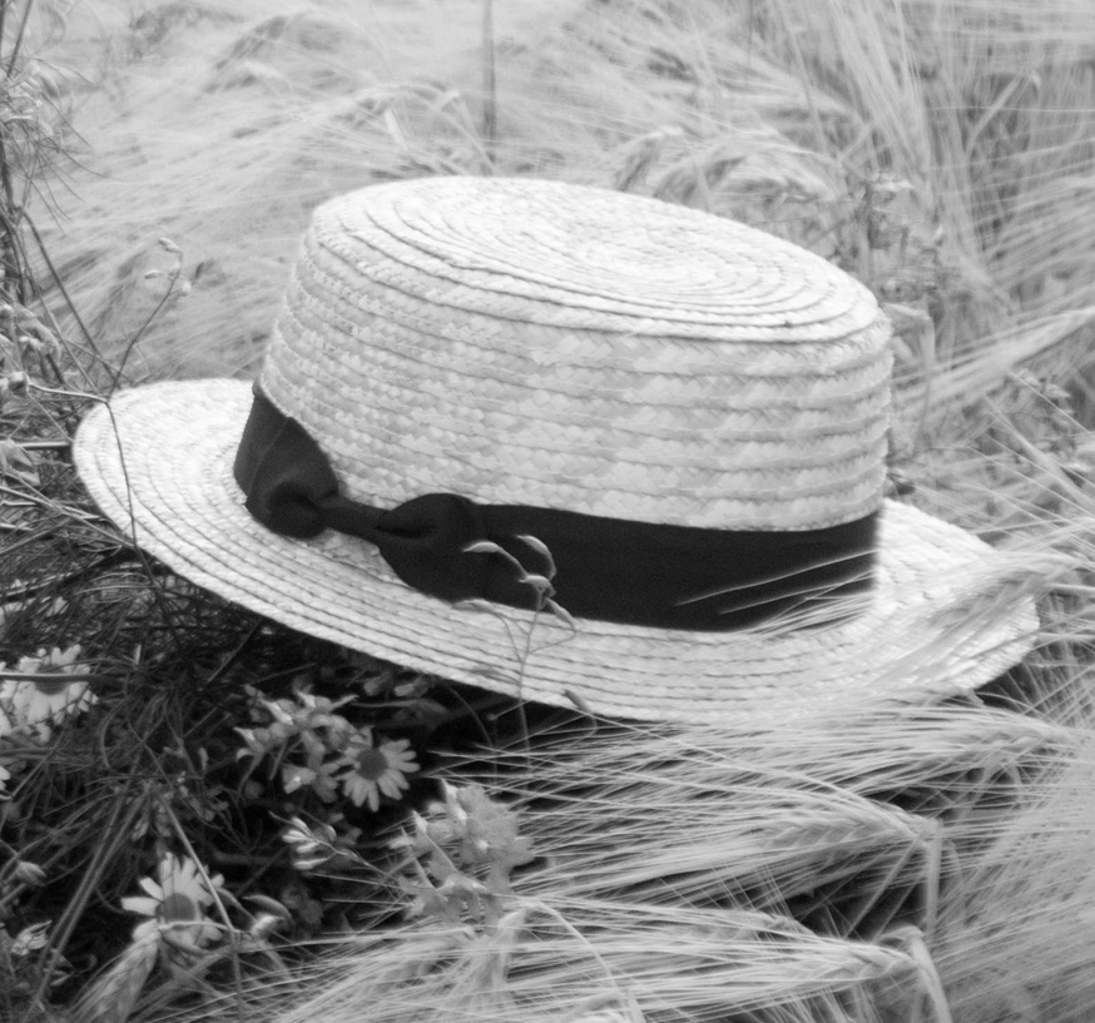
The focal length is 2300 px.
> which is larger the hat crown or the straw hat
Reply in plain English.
That's the straw hat.
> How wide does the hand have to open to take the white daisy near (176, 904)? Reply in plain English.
About 0.030 meters.
